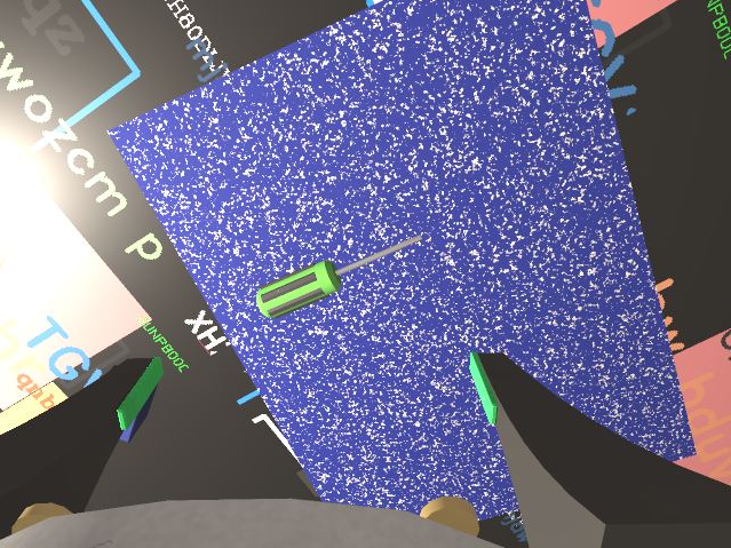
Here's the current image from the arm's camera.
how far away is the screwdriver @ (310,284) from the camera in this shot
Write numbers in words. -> thirty centimetres
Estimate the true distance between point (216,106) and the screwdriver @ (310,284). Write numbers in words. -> eleven centimetres
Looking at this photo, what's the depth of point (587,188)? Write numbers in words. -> thirty centimetres
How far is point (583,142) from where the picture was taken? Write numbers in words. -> twenty-nine centimetres
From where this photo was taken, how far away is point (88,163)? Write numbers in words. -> thirty centimetres
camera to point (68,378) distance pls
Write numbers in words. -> thirty-five centimetres
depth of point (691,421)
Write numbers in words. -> thirty-six centimetres
